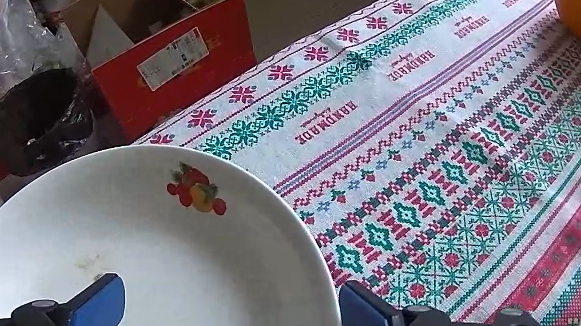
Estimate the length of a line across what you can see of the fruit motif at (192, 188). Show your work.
Physical size: about 2.8 cm
Edges: (172, 174), (225, 212)
Size in pixels = sqrt((225 - 172)^2 + (212 - 174)^2) = 65 px
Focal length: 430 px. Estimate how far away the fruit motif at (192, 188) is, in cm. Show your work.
Depth = focal length * physical size / size in pixels = 430 * 2.8 / 65 = 18.5 cm
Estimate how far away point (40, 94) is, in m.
0.887
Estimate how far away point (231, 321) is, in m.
0.153
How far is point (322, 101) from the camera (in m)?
0.238
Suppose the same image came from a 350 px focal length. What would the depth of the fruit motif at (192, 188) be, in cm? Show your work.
Depth = focal length * physical size / size in pixels = 350 * 2.8 / 65 = 15.1 cm
